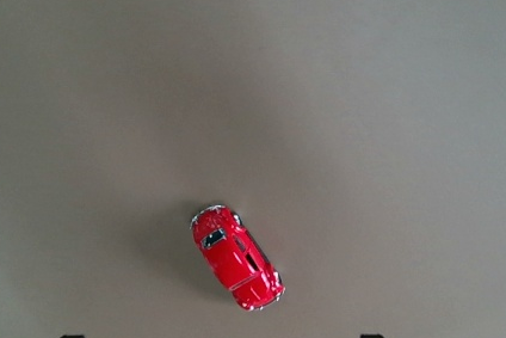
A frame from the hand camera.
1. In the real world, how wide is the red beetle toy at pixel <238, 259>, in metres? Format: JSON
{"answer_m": 0.047}
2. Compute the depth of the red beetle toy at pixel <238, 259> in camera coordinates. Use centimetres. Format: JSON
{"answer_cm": 42.0}
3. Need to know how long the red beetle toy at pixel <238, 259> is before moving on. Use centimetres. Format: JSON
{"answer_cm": 10.9}
